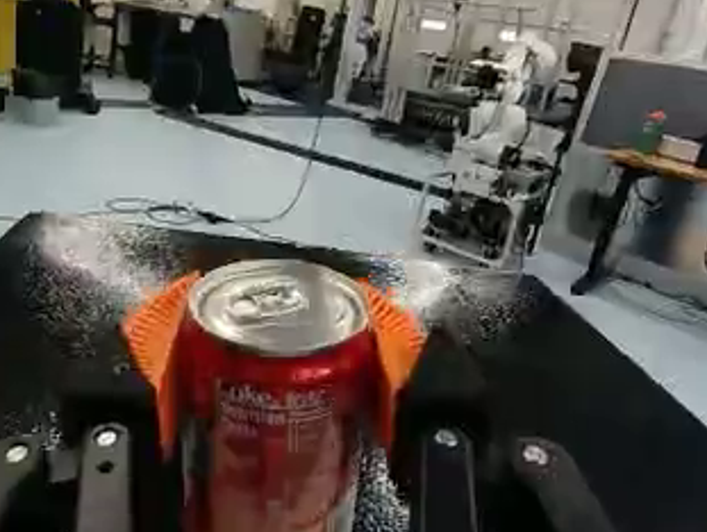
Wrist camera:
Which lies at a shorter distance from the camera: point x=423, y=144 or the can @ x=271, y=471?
The can @ x=271, y=471.
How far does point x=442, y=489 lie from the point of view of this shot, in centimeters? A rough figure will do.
12 cm.
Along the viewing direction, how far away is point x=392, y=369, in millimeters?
159 mm.
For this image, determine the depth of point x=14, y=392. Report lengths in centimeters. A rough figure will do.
26 cm.
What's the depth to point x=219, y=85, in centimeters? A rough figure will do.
539 cm.
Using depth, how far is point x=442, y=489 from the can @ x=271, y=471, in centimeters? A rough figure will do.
6 cm.
